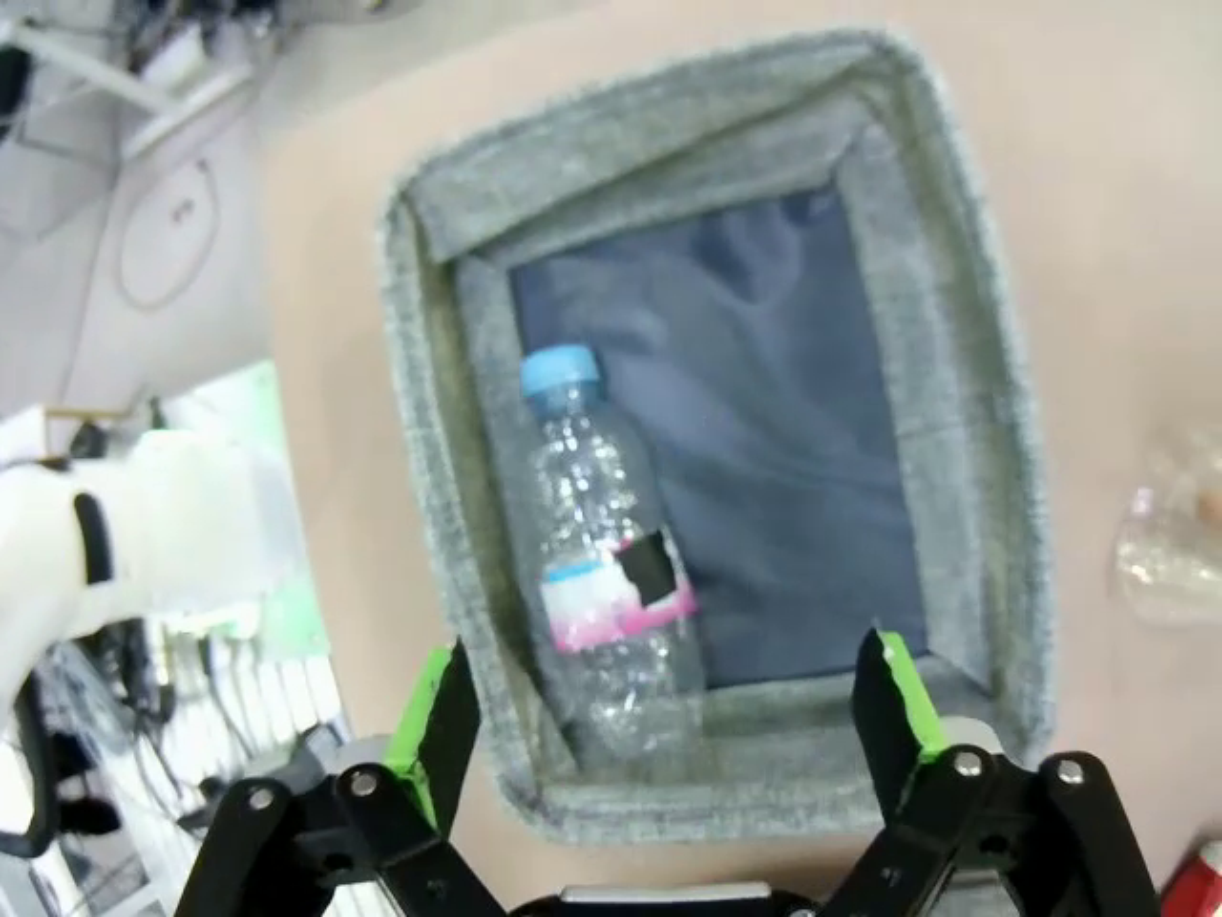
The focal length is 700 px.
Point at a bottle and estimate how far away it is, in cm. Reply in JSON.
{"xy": [613, 581], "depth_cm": 26.5}
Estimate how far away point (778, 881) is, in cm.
30.8
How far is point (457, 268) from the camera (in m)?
0.321
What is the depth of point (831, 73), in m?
0.225
